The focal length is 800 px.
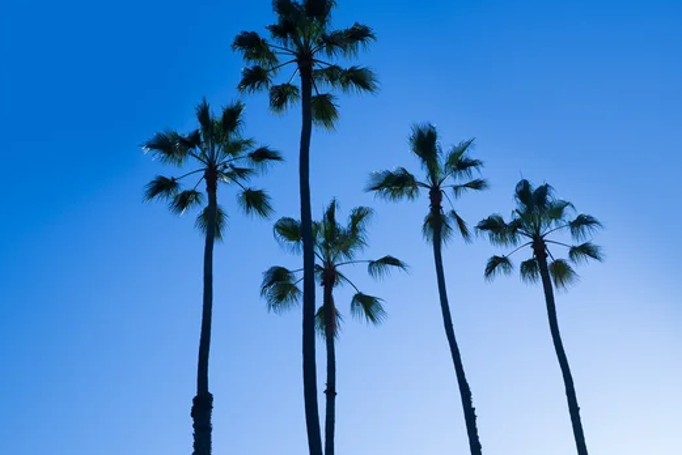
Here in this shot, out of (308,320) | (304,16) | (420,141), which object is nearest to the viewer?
(308,320)

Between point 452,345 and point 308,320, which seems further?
point 452,345

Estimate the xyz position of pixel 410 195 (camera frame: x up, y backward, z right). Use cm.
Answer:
(113, -2826, 244)

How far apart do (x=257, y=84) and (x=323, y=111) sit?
220cm

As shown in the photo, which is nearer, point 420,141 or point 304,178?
point 304,178

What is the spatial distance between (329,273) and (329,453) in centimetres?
588

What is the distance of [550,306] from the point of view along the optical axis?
27.3m

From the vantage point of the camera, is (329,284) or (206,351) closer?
(206,351)

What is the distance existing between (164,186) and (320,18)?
7344mm

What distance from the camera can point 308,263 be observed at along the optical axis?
20875 millimetres

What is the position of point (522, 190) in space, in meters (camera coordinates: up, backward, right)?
(1.32, -28.42, 6.46)

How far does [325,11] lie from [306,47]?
1222mm

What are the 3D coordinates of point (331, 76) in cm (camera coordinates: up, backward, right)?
(462, -2459, -28)

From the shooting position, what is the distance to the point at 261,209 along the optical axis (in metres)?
26.1

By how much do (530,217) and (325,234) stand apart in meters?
7.29

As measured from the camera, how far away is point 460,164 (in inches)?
1109

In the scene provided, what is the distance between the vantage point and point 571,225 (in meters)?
28.3

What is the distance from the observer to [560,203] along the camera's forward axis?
28124 millimetres

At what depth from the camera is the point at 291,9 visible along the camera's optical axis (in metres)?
23.8

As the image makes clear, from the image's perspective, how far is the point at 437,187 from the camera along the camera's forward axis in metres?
28.0

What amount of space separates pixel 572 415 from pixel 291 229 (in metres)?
11.0

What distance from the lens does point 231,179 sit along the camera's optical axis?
1026 inches

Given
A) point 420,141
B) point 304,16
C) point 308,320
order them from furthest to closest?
point 420,141
point 304,16
point 308,320
